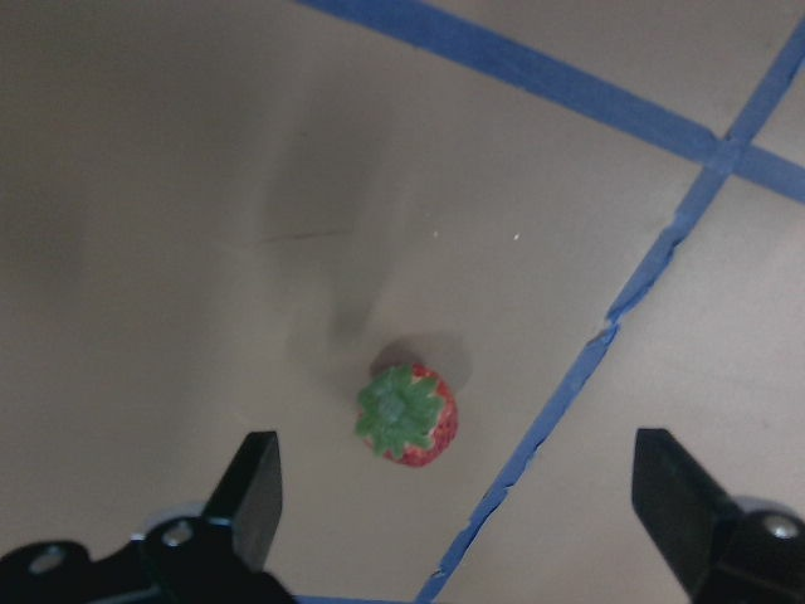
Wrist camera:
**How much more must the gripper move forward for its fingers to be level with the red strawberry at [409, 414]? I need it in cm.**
1.4

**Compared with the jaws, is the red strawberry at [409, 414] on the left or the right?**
left

